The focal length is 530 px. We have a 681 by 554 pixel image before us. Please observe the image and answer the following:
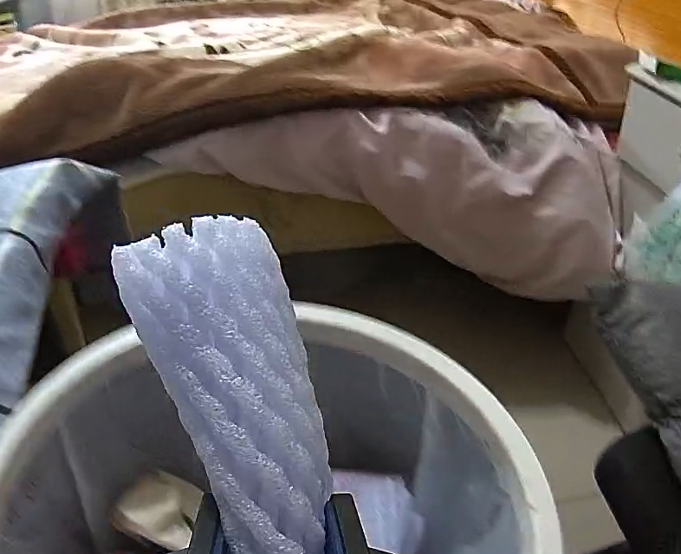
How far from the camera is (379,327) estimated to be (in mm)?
263

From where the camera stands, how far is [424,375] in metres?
0.248

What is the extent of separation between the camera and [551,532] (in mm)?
177

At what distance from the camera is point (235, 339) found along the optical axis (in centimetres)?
10.5

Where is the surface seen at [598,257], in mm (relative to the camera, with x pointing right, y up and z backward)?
(405, 47, -774)

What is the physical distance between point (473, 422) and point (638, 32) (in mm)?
1303

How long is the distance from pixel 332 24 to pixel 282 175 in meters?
0.927

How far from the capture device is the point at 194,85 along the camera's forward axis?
71.3cm

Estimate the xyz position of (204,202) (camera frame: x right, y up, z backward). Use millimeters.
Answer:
(-191, 111, -748)

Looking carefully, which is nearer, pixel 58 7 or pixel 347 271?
pixel 347 271

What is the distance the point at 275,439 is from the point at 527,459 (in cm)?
14.6

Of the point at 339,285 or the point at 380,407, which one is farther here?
the point at 339,285

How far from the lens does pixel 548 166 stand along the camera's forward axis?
29.99 inches

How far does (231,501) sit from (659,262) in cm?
74.1

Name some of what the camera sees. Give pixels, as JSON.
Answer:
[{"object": "white foam net sleeve", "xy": [237, 394]}]

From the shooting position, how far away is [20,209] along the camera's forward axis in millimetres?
377

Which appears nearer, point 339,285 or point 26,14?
point 339,285

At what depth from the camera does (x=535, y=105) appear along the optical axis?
0.786 metres
